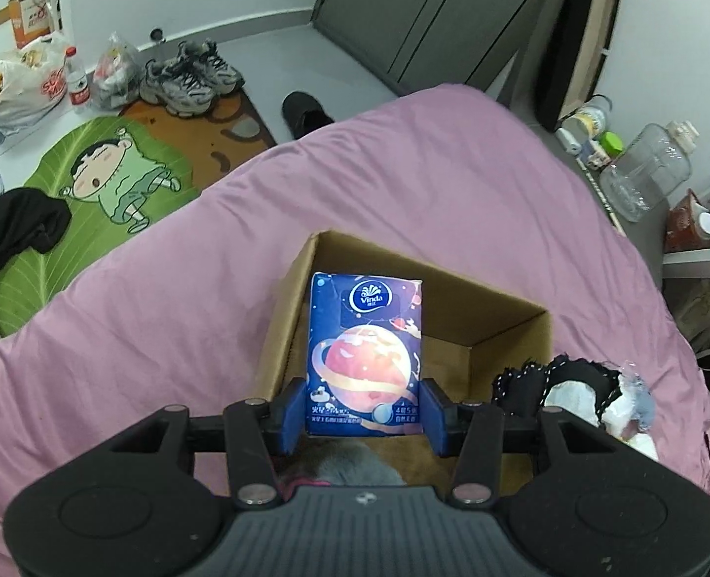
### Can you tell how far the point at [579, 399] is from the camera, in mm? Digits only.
135

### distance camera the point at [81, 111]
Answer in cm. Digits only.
74.0

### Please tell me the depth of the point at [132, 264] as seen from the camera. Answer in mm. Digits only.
236

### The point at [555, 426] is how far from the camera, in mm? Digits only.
77

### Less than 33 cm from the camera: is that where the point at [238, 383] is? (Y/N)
Y

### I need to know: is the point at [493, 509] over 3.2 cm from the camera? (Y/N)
Y

